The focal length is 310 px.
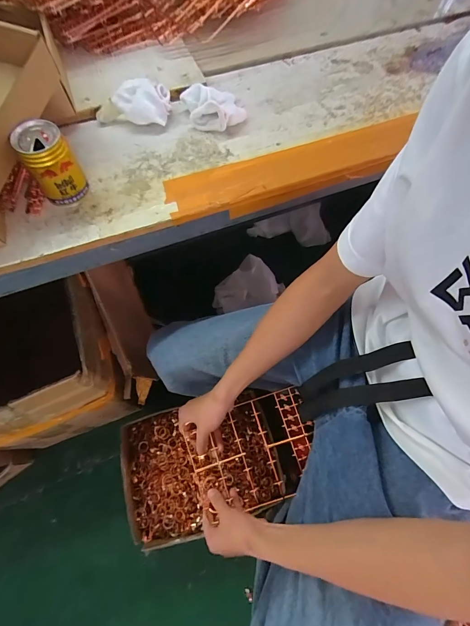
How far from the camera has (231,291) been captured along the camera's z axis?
105.3 centimetres

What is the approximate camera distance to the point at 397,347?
407 millimetres

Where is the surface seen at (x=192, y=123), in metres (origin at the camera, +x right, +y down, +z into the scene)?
(-0.073, -0.317, 0.520)

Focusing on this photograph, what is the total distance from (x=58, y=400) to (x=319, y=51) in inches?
33.85

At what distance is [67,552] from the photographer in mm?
844

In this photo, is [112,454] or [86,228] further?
[112,454]

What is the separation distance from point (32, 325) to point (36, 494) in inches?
21.16

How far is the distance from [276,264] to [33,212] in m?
0.841

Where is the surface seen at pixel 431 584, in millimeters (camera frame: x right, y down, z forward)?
(181, 252, 285)

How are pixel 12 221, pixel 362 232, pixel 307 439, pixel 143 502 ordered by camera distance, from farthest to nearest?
pixel 143 502, pixel 307 439, pixel 12 221, pixel 362 232

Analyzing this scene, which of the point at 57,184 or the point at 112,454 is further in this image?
the point at 112,454

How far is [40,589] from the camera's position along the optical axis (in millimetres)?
803

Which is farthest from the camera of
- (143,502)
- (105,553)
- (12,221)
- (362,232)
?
(105,553)

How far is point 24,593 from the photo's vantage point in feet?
2.621

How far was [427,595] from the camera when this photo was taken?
28.6 cm

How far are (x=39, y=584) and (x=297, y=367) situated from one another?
0.943 metres

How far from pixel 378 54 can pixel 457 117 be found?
21.26 inches

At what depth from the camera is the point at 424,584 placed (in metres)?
0.288

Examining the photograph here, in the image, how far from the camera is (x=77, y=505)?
2.919 ft

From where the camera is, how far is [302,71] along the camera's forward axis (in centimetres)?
58.8

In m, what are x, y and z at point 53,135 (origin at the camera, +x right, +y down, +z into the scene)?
(-0.229, -0.223, 0.388)

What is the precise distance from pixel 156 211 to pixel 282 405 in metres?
0.379

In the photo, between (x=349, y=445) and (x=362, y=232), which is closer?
(x=362, y=232)
